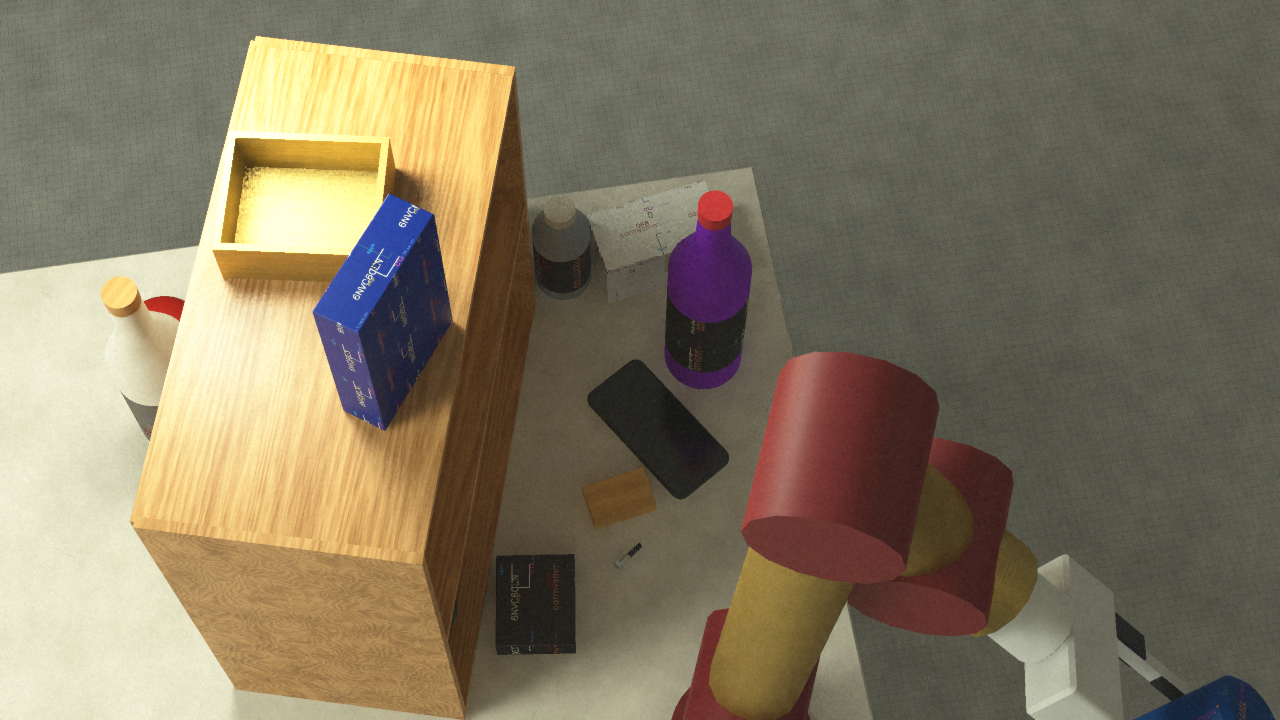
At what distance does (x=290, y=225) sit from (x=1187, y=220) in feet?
5.92

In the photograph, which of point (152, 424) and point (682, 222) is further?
point (682, 222)

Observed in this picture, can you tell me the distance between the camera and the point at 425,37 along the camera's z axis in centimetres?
314.1

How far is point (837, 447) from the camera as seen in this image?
1.17m

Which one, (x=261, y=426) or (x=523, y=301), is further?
(x=523, y=301)

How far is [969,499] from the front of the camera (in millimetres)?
1370

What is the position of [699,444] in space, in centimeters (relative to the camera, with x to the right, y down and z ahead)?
(5.7, 8.1, 196.4)

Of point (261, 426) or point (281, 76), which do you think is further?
point (281, 76)

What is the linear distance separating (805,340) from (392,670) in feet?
4.30

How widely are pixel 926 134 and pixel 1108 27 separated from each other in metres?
0.35

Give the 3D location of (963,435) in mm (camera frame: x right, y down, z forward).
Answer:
(455, 106, 2871)

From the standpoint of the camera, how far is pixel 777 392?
48.32 inches

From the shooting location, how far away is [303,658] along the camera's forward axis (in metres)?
1.74

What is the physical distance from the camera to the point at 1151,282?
2974 millimetres

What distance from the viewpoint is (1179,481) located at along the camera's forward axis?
2.85 metres

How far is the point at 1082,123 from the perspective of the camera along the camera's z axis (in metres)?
3.09

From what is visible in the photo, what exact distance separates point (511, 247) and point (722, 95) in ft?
4.42
